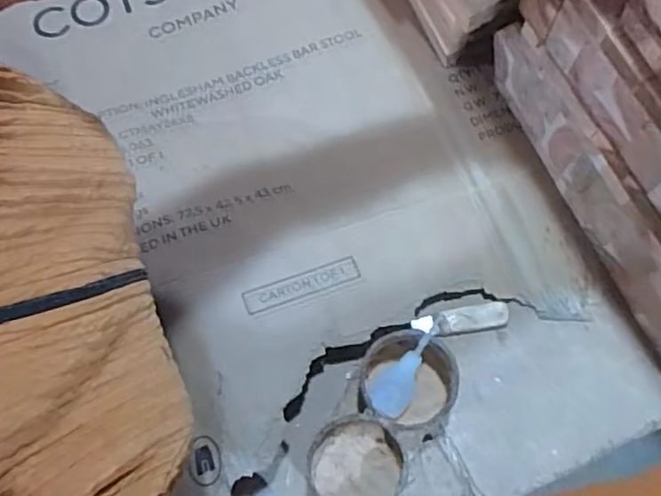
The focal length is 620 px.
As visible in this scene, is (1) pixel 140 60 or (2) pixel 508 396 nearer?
(2) pixel 508 396

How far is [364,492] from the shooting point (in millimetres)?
520

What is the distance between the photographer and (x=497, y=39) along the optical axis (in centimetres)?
60.9

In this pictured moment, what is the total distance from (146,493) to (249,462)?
9.50 inches

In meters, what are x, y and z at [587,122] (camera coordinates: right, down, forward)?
(0.220, -0.107, 0.526)

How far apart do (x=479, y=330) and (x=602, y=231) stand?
0.15 metres

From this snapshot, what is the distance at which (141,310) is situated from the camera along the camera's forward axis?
35.2 cm

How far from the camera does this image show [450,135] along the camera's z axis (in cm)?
63.5

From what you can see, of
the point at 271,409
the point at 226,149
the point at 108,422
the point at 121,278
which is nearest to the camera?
the point at 108,422

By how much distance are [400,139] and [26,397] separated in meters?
0.47

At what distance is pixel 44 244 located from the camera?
0.27 m

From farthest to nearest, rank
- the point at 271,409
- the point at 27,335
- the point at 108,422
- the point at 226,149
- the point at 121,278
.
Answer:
1. the point at 226,149
2. the point at 271,409
3. the point at 121,278
4. the point at 108,422
5. the point at 27,335

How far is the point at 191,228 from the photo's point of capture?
1.902 feet

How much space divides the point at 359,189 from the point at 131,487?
1.289ft

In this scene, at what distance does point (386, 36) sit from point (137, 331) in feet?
1.54

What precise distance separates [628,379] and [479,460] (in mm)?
159

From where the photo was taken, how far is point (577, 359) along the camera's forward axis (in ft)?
1.88

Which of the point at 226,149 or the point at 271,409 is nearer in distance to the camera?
the point at 271,409

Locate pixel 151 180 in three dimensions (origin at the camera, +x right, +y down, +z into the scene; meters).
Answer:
(-0.175, -0.065, 0.602)

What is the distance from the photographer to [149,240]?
57.1 cm

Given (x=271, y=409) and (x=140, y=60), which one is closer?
(x=271, y=409)

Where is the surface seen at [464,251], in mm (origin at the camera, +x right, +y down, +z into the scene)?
(128, 3, 590)

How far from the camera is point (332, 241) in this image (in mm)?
581
